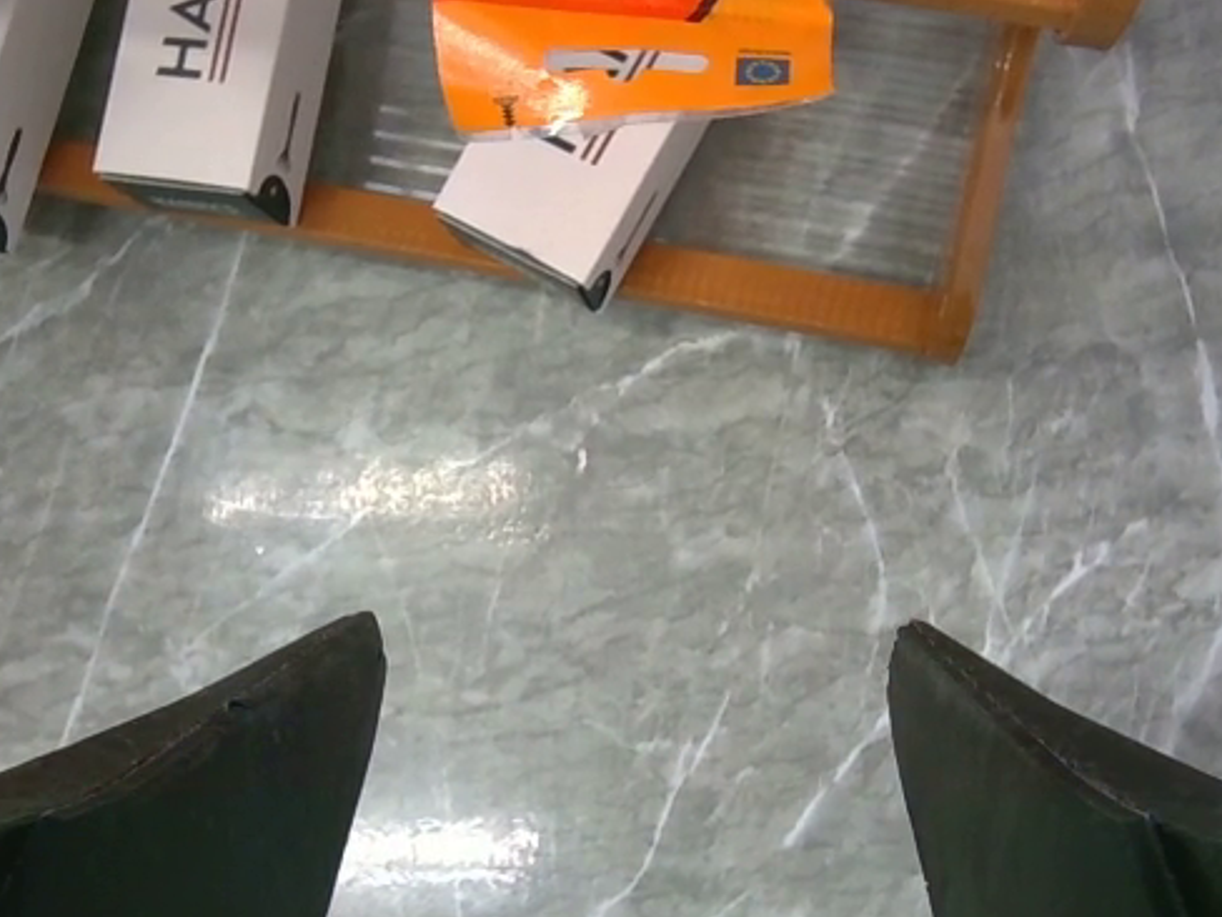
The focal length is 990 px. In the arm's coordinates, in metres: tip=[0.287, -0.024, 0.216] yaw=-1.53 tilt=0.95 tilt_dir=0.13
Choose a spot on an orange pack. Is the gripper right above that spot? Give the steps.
Orange pack: pixel (562, 23)
Going straight down, the gripper lands at: (724, 611)
Gap right in the image ≈ -0.016 m
Gap up in the image ≈ 0.109 m
Image right, in the arm's axes = (cos(yaw), sin(yaw)) = (cos(-1.53), sin(-1.53)) = (0.041, -0.999)
Image up, in the arm's axes = (-sin(yaw), cos(yaw)) = (0.999, 0.041)
Move = gap right * image right + gap up * image up = -0.016 * (0.041, -0.999) + 0.109 * (0.999, 0.041) = (0.108, 0.020) m
Goal = tip + move = (0.287, -0.024) + (0.108, 0.020) = (0.395, -0.004) m
Distance to move = sqrt(0.108^2 + 0.020^2) = 0.110 m
Lined up (within 0.02 m)? 0.110 >= 0.02, so no
